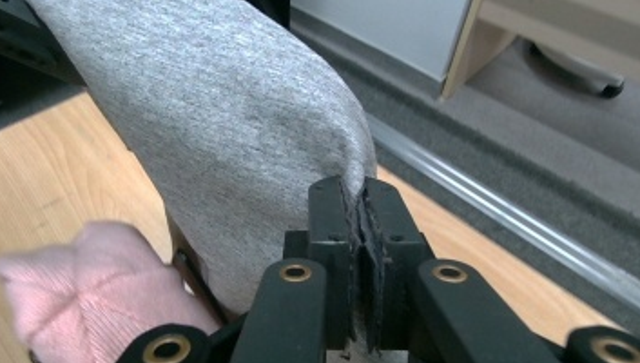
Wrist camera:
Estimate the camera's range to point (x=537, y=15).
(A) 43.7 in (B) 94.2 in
(A) 43.7 in
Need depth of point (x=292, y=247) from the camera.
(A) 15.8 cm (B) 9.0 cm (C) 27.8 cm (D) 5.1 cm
(B) 9.0 cm
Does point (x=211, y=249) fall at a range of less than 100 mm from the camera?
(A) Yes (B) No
(B) No
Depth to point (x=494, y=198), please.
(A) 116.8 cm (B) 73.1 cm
(A) 116.8 cm
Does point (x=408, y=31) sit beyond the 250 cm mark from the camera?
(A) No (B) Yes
(A) No
